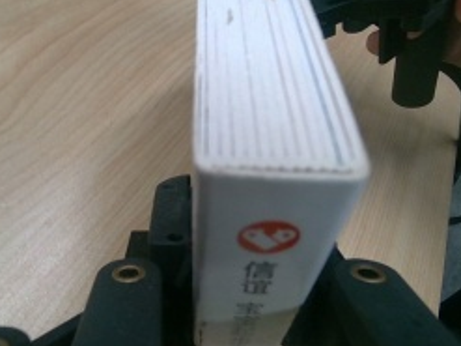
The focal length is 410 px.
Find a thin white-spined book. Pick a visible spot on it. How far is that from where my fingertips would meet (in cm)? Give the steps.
Where the fingertips would meet: at (216, 214), depth ≈ 11.4 cm
Thin white-spined book: at (280, 161), depth ≈ 4.7 cm
Forward = object depth - fingertip depth = 4.7 - 11.4 = -6.7 cm
Right of the fingertips ≈ 0.2 cm
Down from the fingertips ≈ -1.0 cm
Straight-line distance = sqrt(forward^2 + right^2 + down^2) = sqrt((-6.7)^2 + 0.2^2 + (-1.0)^2) = 6.8 cm
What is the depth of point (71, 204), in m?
0.173
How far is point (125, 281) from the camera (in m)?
0.072
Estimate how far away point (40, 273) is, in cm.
15.2
